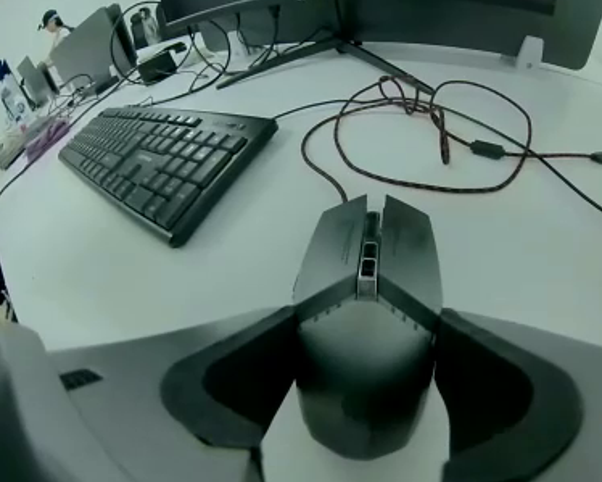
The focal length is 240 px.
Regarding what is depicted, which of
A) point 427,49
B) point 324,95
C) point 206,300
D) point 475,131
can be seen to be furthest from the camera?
point 427,49

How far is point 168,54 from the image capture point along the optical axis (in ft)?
1.58

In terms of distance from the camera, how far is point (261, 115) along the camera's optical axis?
0.887 ft

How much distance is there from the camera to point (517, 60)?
0.726 ft

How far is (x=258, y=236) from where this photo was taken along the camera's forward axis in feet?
0.55

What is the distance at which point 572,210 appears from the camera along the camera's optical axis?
4.23 inches

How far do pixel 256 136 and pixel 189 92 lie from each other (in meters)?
0.29

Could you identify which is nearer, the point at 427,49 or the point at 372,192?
the point at 372,192

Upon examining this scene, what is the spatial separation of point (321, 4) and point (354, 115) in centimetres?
30.5

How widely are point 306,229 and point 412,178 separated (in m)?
0.09

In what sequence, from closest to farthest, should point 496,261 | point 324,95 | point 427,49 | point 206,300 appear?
point 496,261 → point 206,300 → point 324,95 → point 427,49

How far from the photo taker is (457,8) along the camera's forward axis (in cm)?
21.6

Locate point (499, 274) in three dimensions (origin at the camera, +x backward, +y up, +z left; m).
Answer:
(-0.111, -0.024, -0.111)

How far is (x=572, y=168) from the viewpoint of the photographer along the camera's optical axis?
0.401ft

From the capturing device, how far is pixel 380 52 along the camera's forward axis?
322mm

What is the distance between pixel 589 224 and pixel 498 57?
382mm

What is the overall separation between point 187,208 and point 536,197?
0.855 ft

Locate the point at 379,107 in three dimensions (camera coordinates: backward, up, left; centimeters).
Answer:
(-22.5, 14.3, -7.9)

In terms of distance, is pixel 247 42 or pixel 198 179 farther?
pixel 247 42

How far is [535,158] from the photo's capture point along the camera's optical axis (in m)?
0.14

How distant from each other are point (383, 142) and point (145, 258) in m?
0.22

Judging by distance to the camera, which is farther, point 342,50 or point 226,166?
point 342,50

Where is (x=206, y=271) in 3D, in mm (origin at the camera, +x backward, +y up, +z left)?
(-164, -21, 62)
